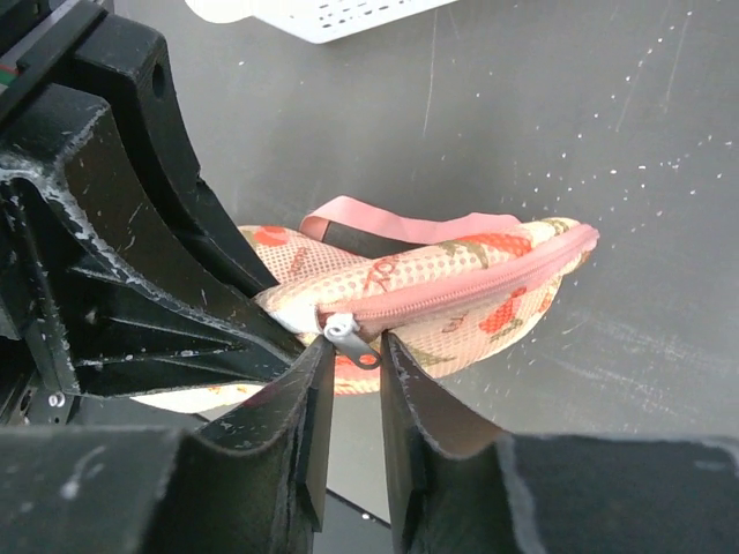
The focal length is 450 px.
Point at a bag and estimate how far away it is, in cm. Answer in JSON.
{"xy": [460, 297], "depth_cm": 13.0}
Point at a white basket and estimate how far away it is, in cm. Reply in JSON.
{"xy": [319, 22], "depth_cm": 30.6}
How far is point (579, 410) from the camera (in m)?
0.275
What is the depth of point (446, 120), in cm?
31.5
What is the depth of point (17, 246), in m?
0.086
